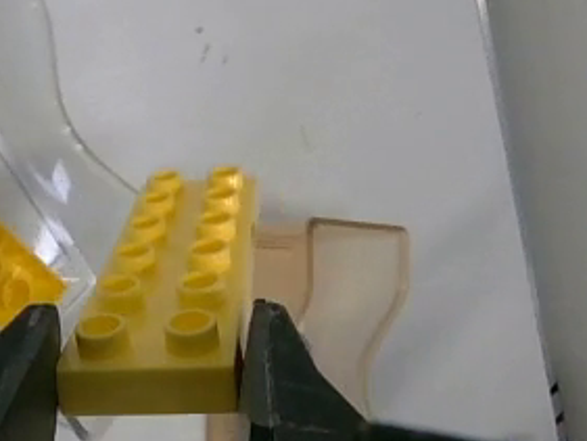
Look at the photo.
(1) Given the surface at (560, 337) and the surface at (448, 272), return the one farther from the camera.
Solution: surface at (560, 337)
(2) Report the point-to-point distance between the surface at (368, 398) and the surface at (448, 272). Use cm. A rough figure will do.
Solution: 12
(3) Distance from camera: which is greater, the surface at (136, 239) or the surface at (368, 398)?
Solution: surface at (368, 398)
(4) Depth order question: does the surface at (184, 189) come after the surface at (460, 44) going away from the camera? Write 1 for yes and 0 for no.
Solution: 0
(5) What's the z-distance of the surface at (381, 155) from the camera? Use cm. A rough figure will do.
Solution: 53
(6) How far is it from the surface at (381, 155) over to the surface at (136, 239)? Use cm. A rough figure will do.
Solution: 36
